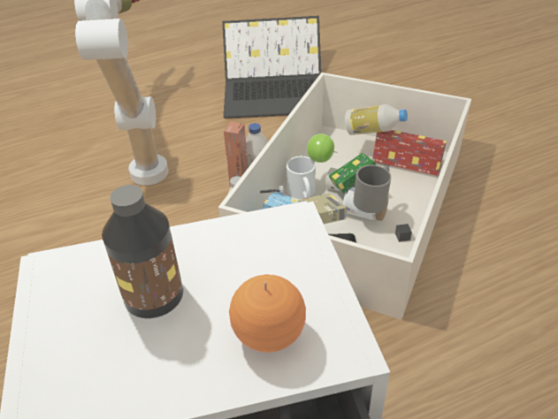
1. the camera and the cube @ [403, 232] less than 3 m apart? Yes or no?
Yes.
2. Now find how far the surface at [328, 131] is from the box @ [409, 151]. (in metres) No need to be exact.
0.3
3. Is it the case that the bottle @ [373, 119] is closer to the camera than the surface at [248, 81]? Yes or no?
Yes.
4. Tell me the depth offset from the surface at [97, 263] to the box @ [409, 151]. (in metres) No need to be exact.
0.8
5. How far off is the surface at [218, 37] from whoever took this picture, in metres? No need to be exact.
2.1
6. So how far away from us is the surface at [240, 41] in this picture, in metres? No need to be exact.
1.8
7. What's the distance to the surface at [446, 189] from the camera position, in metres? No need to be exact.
1.4
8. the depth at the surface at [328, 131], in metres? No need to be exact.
1.6
